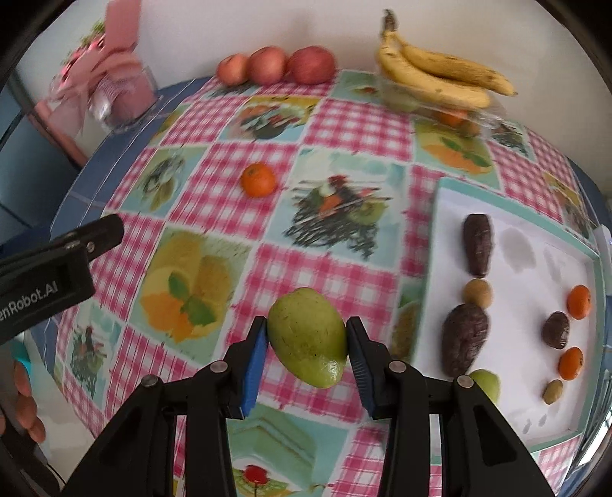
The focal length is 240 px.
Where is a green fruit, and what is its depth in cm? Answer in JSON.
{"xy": [306, 332], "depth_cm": 10.3}
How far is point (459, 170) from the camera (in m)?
0.207
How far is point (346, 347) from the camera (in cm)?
11.0
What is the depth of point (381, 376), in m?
0.073
